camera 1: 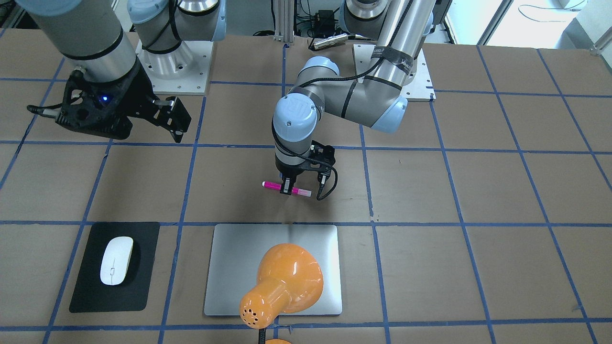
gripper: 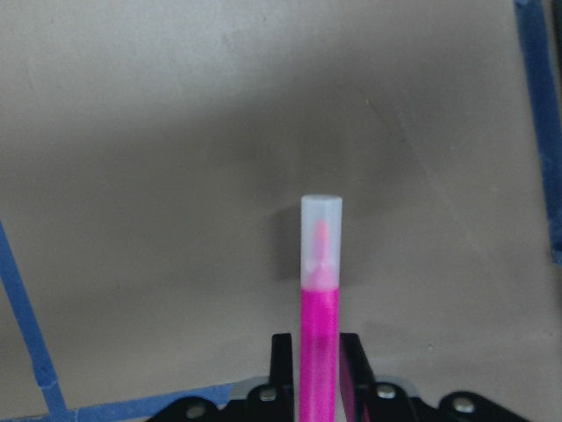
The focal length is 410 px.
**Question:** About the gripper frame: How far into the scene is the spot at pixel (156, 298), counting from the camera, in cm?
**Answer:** Somewhere near 18.1 centimetres.

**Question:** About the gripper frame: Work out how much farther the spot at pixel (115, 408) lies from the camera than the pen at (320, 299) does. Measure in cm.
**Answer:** by 3.3 centimetres

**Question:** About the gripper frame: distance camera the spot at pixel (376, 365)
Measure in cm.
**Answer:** The spot at pixel (376, 365) sits about 17.6 centimetres away.

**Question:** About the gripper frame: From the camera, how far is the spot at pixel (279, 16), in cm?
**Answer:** That's 15.6 centimetres.

